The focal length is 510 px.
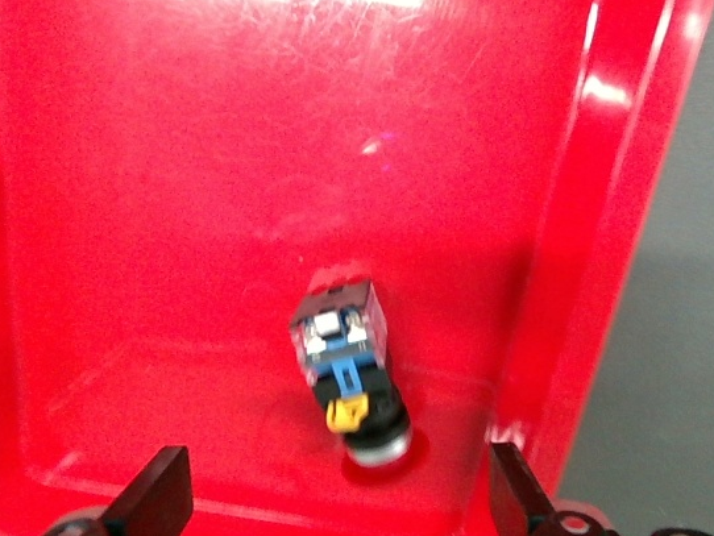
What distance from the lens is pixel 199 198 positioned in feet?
0.67

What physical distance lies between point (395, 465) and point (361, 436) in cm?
5.0

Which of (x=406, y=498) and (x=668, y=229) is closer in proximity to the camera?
(x=668, y=229)

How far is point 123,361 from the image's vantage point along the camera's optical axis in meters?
0.23

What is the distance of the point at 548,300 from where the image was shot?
0.19 meters

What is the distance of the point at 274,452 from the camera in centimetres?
23.4

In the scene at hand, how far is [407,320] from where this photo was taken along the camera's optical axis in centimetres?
21.2

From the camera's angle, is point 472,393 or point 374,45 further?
point 472,393

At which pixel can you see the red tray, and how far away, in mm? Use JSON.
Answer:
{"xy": [212, 199], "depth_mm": 205}

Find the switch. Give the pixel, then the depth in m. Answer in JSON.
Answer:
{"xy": [344, 357], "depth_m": 0.183}

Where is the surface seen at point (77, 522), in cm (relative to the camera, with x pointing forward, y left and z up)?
(10.9, 6.0, -5.4)

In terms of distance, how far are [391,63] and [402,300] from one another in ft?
0.30

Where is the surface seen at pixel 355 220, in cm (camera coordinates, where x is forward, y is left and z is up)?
(20.3, 0.1, 1.9)

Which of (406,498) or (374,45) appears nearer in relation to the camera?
(374,45)

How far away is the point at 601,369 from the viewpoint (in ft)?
0.70

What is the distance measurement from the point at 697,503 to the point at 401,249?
0.18 meters

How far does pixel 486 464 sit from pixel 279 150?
0.530ft

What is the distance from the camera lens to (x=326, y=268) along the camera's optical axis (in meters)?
0.21

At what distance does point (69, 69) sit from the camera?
7.69 inches
